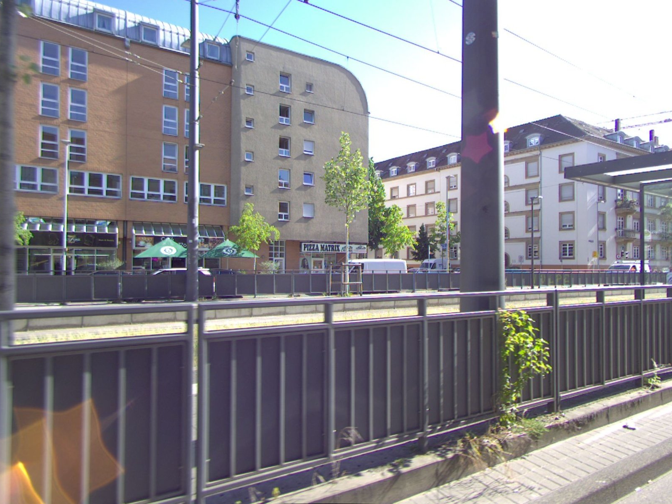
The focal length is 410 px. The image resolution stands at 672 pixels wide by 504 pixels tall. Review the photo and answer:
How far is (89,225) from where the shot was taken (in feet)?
94.4

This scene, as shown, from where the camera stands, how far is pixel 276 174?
35.6 metres

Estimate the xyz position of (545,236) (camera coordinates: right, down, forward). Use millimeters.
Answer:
(24464, -1783, 48883)

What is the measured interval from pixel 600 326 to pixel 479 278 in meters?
1.36

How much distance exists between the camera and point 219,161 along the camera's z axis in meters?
33.7

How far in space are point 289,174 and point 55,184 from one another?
17.3 m

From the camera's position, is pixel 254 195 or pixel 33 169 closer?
pixel 33 169

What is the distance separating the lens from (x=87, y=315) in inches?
364

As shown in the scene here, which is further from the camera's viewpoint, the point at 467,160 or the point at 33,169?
the point at 33,169

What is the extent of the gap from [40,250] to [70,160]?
9.48m

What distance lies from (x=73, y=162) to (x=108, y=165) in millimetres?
2145

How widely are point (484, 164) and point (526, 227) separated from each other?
170ft

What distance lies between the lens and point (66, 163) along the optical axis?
92.4 ft

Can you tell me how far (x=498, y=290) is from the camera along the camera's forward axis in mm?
2989

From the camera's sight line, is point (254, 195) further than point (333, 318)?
Yes

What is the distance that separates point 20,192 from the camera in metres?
26.8

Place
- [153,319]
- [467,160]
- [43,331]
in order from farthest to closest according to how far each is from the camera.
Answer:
[153,319] → [43,331] → [467,160]

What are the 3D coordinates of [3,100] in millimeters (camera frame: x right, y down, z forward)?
(-1735, -758, 2127)

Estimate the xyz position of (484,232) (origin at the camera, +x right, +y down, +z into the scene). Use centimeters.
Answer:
(123, -15, 344)

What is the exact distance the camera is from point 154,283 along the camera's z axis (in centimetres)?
1293

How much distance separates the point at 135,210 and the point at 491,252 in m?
31.5

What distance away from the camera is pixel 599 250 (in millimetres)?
47759

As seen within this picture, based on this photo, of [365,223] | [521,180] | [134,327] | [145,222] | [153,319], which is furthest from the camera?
[521,180]
